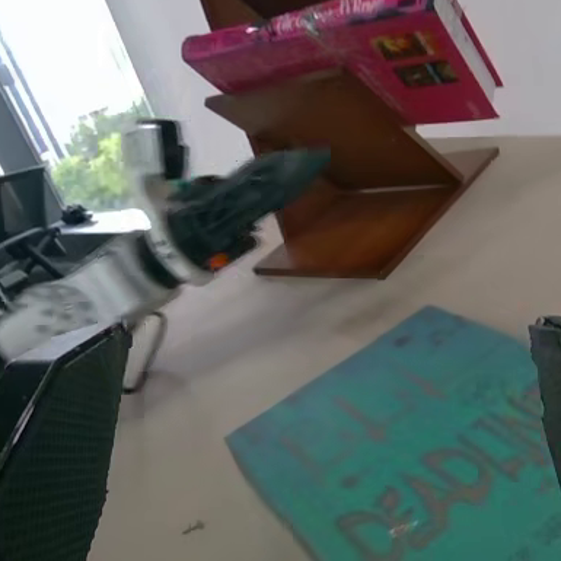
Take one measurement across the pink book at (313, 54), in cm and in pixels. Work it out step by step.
Physical size ≈ 24.8 cm
Opposite edges: (189, 62), (481, 45)
Apparent size = √((481 − 189)² + (62 − 45)²) = 292 px
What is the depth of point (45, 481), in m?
0.069
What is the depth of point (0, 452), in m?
0.063
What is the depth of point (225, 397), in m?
0.439
